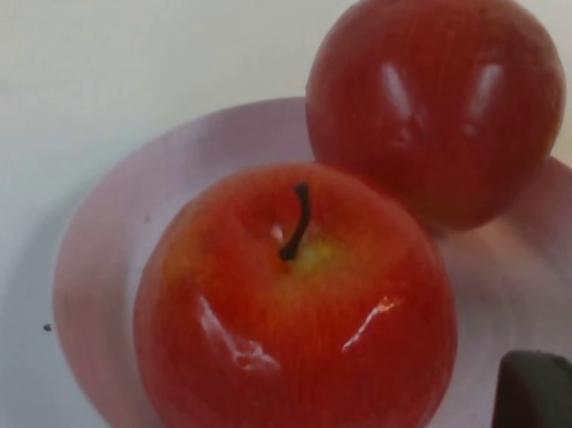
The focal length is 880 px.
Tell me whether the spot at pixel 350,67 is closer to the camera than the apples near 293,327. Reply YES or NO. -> NO.
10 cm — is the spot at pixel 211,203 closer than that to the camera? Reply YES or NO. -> NO.
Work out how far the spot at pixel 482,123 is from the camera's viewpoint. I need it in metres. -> Roughly 0.252 m from the viewpoint.
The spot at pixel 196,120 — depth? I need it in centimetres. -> Close to 32.1 cm.
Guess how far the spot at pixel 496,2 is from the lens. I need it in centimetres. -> About 26.3 cm.
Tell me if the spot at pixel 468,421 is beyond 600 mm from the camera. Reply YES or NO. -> NO.
